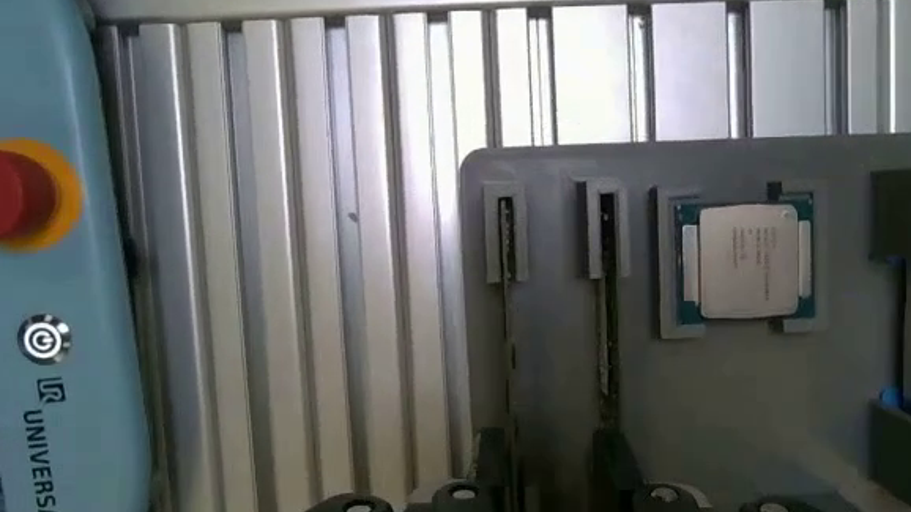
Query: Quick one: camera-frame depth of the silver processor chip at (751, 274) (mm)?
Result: ~231 mm
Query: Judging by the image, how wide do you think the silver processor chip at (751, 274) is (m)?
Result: ~0.04 m
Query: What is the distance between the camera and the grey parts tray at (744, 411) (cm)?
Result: ~25 cm
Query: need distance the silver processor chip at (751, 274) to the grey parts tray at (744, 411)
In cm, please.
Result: ~6 cm
